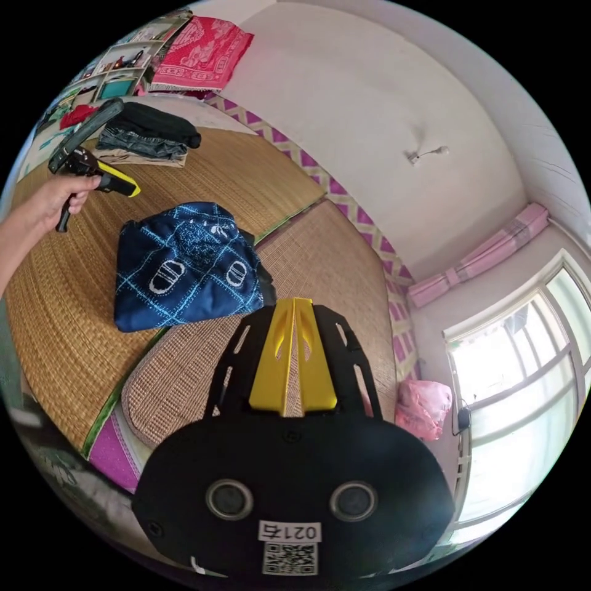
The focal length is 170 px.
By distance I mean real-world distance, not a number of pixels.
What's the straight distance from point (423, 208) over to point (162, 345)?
roughly 2.51 m
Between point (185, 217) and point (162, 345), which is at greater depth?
The farther one is point (185, 217).
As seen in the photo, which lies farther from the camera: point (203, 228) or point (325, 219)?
That would be point (325, 219).
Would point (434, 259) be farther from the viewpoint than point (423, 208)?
Yes.
